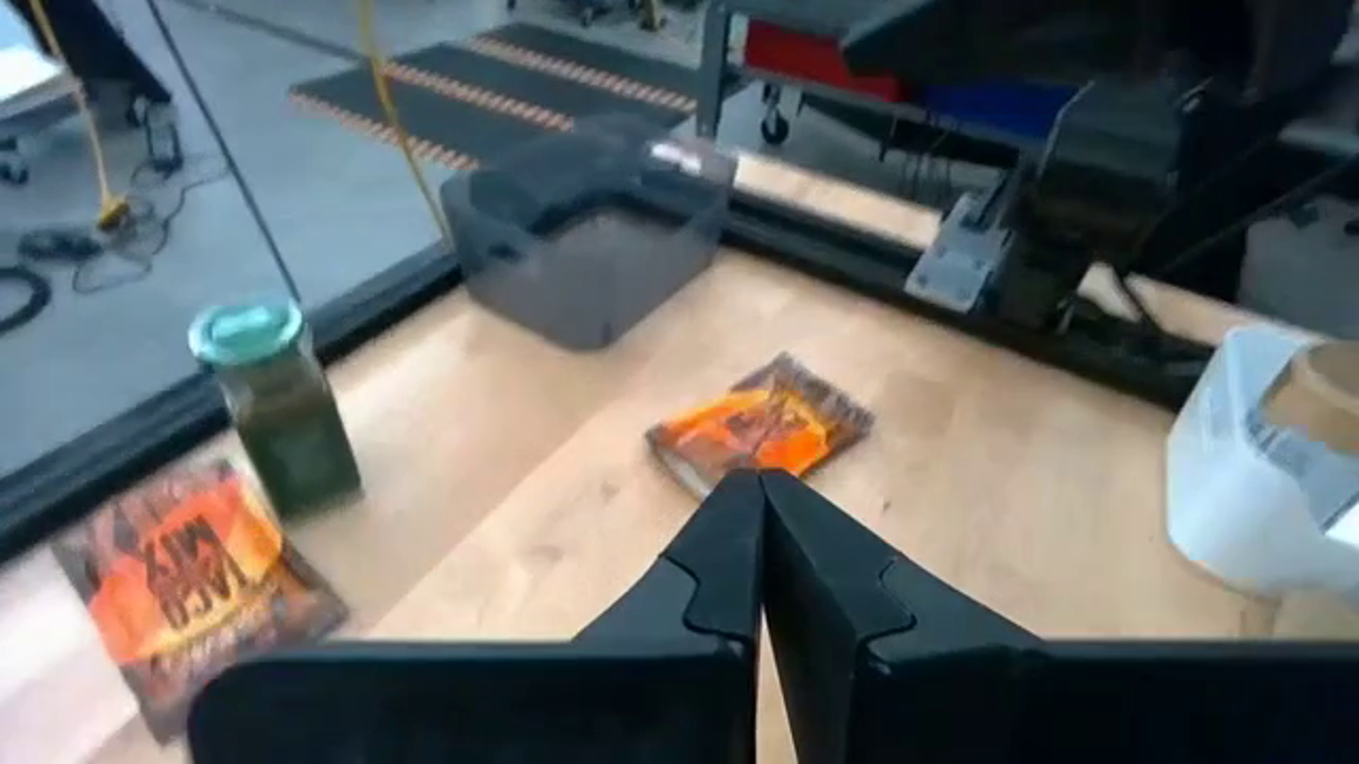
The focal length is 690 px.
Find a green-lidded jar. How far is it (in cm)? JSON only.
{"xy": [247, 338], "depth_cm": 28.7}
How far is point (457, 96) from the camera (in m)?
3.08
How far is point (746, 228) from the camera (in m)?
0.57
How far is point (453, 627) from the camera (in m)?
0.31
